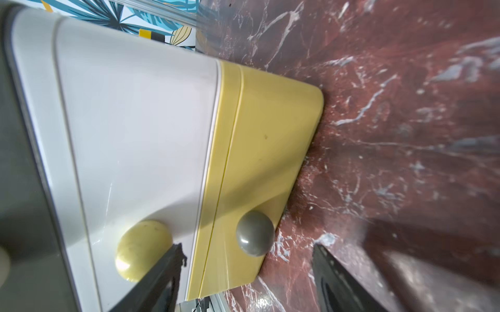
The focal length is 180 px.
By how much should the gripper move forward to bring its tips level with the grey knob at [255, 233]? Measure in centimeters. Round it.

2 cm

